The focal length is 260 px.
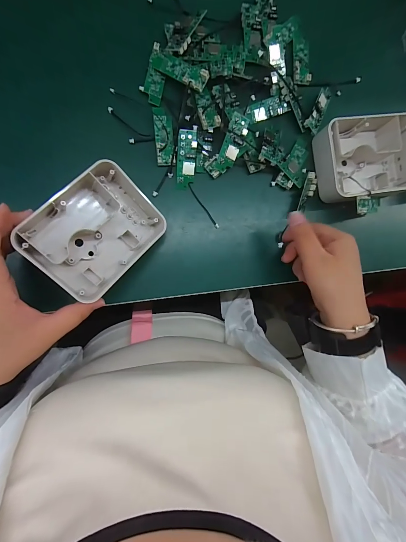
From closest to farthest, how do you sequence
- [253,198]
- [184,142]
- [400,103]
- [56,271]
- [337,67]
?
[56,271], [184,142], [253,198], [400,103], [337,67]

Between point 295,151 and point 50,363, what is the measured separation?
419mm

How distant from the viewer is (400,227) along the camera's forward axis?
0.39 m

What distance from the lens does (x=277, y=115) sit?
1.164 feet

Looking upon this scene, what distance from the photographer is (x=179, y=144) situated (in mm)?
325

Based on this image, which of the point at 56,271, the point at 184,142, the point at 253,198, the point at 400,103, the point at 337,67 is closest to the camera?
the point at 56,271

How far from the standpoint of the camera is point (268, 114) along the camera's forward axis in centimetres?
35.2

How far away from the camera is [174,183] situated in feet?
1.11

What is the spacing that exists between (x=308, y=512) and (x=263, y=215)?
0.982 feet

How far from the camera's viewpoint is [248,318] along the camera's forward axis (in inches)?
19.37

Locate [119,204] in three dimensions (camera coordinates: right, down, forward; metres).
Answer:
(-0.098, -0.078, 0.309)

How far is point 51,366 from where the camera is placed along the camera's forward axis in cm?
32.5

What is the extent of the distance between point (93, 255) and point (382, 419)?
0.37 meters

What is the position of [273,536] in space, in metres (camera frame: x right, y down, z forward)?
(0.043, 0.162, 0.161)

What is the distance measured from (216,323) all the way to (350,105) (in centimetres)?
53.5

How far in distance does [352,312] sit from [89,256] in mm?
297

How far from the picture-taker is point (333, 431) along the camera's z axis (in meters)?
0.23

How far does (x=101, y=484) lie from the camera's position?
17.9cm

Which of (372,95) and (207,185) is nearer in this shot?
(207,185)

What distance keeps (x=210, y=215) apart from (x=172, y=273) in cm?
9.1

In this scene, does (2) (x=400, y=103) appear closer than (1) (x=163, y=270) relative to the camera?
No

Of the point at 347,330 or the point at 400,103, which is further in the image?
the point at 400,103

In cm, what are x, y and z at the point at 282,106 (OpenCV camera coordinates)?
(10.7, -22.0, 35.3)
